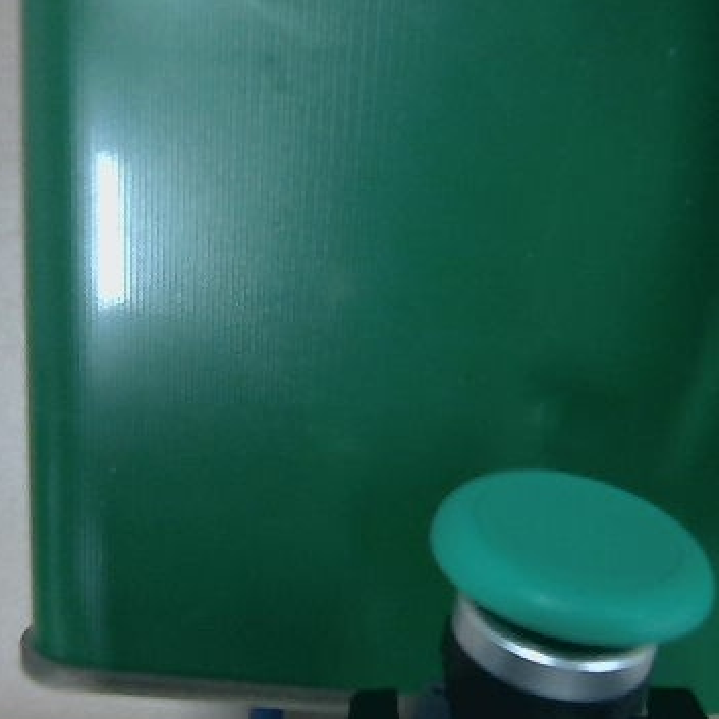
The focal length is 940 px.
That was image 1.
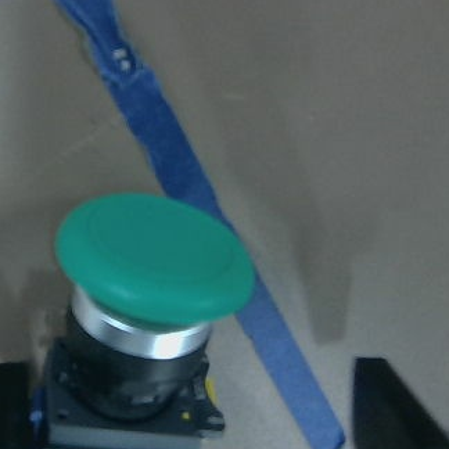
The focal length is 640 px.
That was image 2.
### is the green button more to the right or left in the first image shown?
Right.

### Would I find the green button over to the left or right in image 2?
Left.

